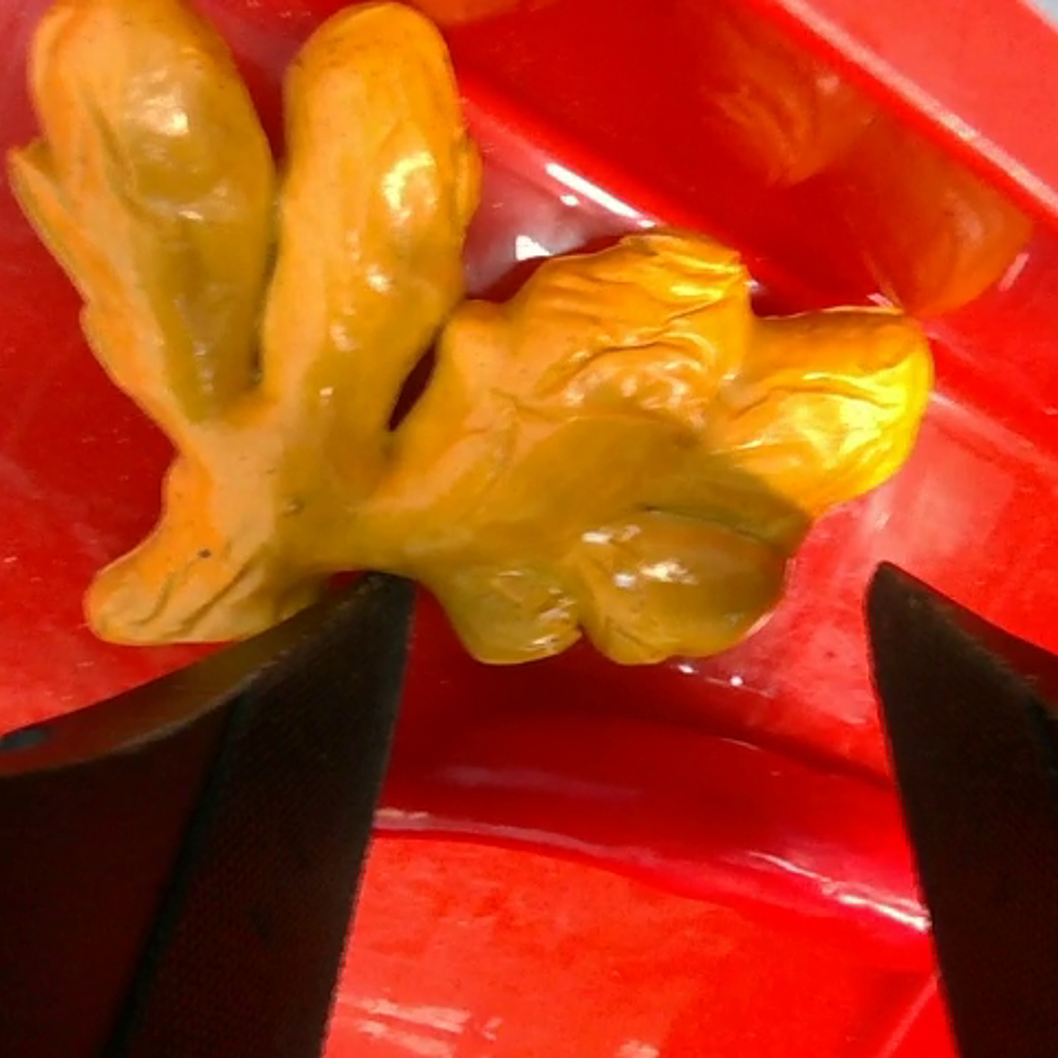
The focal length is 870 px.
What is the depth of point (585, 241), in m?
0.144
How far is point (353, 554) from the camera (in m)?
0.131
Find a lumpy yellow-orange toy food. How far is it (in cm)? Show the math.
Pixel: (611, 468)
Endpoints: (85, 326), (925, 343)
Size in the image = sqrt((925 - 85)**2 + (343 - 326)**2) = 840 px
Physical size ~ 12.2 cm
Distance = focal length * physical size / size in the image = 870 * 12.2 / 840 = 12.6 cm
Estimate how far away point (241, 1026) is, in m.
0.083
